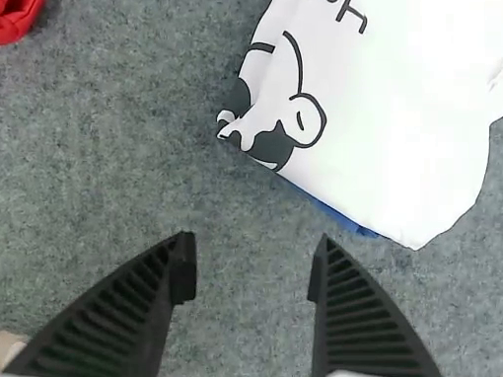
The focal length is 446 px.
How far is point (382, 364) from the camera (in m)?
0.084
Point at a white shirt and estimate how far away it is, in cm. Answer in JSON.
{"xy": [394, 85], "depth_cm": 23.5}
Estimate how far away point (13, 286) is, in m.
0.251
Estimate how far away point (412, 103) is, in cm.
23.7
